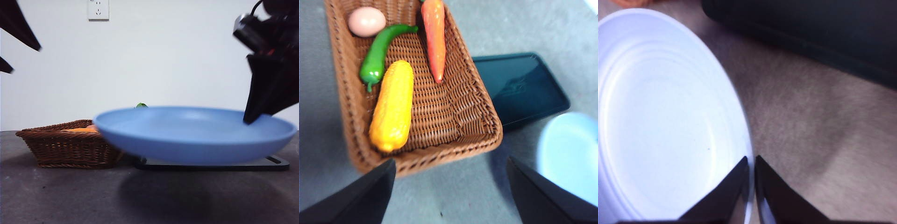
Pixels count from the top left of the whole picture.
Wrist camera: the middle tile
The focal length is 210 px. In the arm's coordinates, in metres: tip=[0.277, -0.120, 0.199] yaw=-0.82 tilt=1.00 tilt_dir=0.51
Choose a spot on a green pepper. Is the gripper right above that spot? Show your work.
Green pepper: at (378, 54)
Where the gripper would land: (403, 214)
Gap right in the image ≈ -0.069 m
Gap up in the image ≈ 0.200 m
Image right, in the arm's axes = (cos(yaw), sin(yaw)) = (cos(-0.82), sin(-0.82)) = (0.682, -0.731)
Image up, in the arm's axes = (-sin(yaw), cos(yaw)) = (0.731, 0.682)
Move = gap right × image right + gap up × image up = -0.069 × (0.682, -0.731) + 0.200 × (0.731, 0.682) = (0.099, 0.187) m
Target = tip + move = (0.277, -0.120) + (0.099, 0.187) = (0.376, 0.067) m
Length of the move = √(0.099² + 0.187²) = 0.212 m
Lined up (within 0.02 m)? 0.212 ≥ 0.02, so no
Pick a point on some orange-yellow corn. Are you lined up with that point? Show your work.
Orange-yellow corn: at (392, 104)
Where the gripper would land: (403, 214)
Gap right in the image ≈ -0.037 m
Gap up in the image ≈ 0.111 m
Image right, in the arm's axes = (cos(yaw), sin(yaw)) = (cos(-0.82), sin(-0.82)) = (0.682, -0.731)
Image up, in the arm's axes = (-sin(yaw), cos(yaw)) = (0.731, 0.682)
Move = gap right × image right + gap up × image up = -0.037 × (0.682, -0.731) + 0.111 × (0.731, 0.682) = (0.056, 0.103) m
Target = tip + move = (0.277, -0.120) + (0.056, 0.103) = (0.333, -0.017) m
Length of the move = √(0.056² + 0.103²) = 0.117 m
Lined up (within 0.02 m)? 0.117 ≥ 0.02, so no
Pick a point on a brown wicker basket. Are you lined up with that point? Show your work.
Brown wicker basket: at (456, 148)
Where the gripper would land: (403, 214)
Gap right in the image ≈ 0.044 m
Gap up in the image ≈ 0.065 m
Image right, in the arm's axes = (cos(yaw), sin(yaw)) = (cos(-0.82), sin(-0.82)) = (0.682, -0.731)
Image up, in the arm's axes = (-sin(yaw), cos(yaw)) = (0.731, 0.682)
Move = gap right × image right + gap up × image up = 0.044 × (0.682, -0.731) + 0.065 × (0.731, 0.682) = (0.078, 0.012) m
Target = tip + move = (0.277, -0.120) + (0.078, 0.012) = (0.355, -0.108) m
Length of the move = √(0.078² + 0.012²) = 0.079 m
Lined up (within 0.02 m)? 0.079 ≥ 0.02, so no
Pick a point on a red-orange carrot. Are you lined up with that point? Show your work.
Red-orange carrot: at (434, 37)
Where the gripper would land: (403, 214)
Gap right in the image ≈ 0.008 m
Gap up in the image ≈ 0.258 m
Image right, in the arm's axes = (cos(yaw), sin(yaw)) = (cos(-0.82), sin(-0.82)) = (0.682, -0.731)
Image up, in the arm's axes = (-sin(yaw), cos(yaw)) = (0.731, 0.682)
Move = gap right × image right + gap up × image up = 0.008 × (0.682, -0.731) + 0.258 × (0.731, 0.682) = (0.194, 0.170) m
Target = tip + move = (0.277, -0.120) + (0.194, 0.170) = (0.471, 0.050) m
Length of the move = √(0.194² + 0.170²) = 0.258 m
Lined up (within 0.02 m)? 0.258 ≥ 0.02, so no
